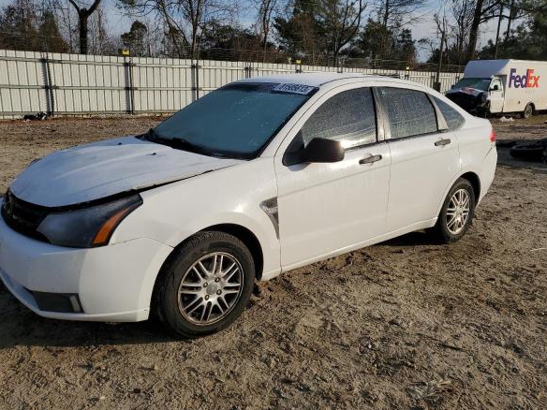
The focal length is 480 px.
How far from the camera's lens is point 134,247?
2.65m

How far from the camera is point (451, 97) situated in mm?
20894

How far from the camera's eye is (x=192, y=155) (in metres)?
3.32

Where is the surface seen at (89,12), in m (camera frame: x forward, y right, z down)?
(23.82, -9.12, -9.54)

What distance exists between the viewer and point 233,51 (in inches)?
876

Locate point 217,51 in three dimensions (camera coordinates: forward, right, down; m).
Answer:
(22.51, -2.61, -7.16)

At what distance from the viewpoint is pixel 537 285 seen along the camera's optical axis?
4040 mm

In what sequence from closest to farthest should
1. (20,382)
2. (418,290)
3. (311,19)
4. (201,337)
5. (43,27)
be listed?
1. (20,382)
2. (201,337)
3. (418,290)
4. (43,27)
5. (311,19)

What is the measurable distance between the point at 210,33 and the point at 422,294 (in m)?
27.7

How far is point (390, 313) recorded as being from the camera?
3508mm

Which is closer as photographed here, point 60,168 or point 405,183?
point 60,168

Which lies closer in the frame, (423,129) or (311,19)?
(423,129)

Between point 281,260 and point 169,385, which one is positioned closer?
point 169,385

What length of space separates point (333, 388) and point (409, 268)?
196 centimetres

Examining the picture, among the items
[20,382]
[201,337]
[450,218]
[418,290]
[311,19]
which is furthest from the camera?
[311,19]

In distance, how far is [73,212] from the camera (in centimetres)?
265

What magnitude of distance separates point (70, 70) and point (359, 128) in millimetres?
15844

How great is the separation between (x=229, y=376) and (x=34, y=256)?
125cm

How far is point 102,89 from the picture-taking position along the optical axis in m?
17.8

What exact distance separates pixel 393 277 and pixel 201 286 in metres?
1.87

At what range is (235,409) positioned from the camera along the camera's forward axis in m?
2.45

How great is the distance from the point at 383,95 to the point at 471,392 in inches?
96.1

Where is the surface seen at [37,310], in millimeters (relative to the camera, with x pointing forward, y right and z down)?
(2709, -1324, 592)
